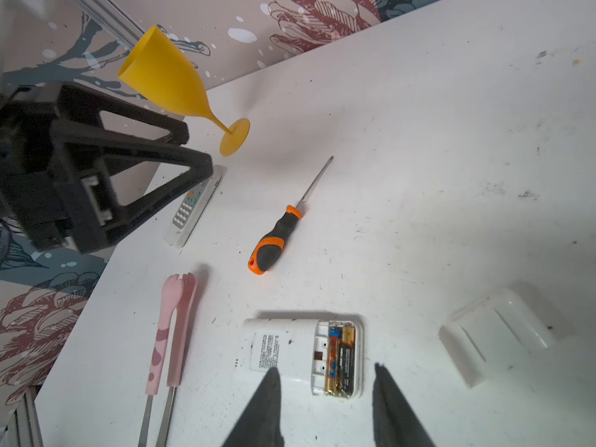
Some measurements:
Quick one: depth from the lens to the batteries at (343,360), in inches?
Around 7.9 in.
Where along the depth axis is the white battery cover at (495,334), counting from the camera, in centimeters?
Estimated at 16.6 cm.
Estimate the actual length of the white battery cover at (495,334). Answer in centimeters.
It's 5.6 cm long.
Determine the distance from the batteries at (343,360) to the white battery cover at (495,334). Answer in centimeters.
About 10.5 cm, straight-line.
